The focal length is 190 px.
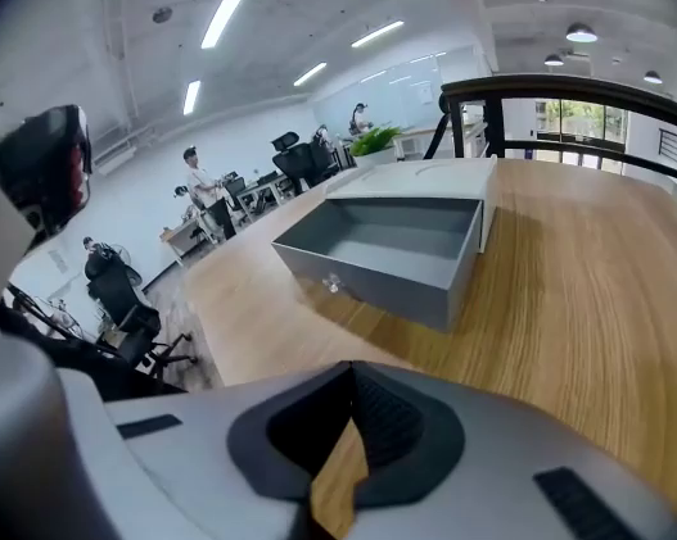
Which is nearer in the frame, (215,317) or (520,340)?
(520,340)

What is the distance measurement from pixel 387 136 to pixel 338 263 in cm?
37.2

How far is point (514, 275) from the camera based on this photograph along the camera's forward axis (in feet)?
0.512

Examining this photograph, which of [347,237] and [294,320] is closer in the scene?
[294,320]

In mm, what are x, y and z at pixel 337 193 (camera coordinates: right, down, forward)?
(-3, -128, 308)

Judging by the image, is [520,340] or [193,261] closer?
[520,340]

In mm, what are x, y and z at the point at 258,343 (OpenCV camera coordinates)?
(-93, 85, 211)

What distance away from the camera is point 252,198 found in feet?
12.954

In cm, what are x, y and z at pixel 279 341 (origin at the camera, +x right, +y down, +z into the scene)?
(-6.5, 7.9, 20.3)

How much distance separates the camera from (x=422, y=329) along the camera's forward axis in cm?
15.8

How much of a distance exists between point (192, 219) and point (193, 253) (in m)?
0.826

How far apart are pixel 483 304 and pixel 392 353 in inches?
3.77

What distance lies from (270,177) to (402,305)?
2957mm

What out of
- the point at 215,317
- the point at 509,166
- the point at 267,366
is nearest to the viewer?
the point at 267,366

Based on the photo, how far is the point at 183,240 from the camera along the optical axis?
4.081 metres

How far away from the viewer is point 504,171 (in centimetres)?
35.2

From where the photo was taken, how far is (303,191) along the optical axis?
7.692 ft

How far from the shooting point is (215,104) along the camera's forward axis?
11.651 ft

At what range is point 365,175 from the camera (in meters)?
0.347

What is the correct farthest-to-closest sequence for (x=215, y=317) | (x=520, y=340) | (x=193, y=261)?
(x=193, y=261), (x=215, y=317), (x=520, y=340)

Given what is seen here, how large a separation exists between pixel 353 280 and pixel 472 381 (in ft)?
0.425

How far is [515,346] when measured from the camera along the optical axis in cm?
11.1

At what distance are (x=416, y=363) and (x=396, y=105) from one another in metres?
5.568
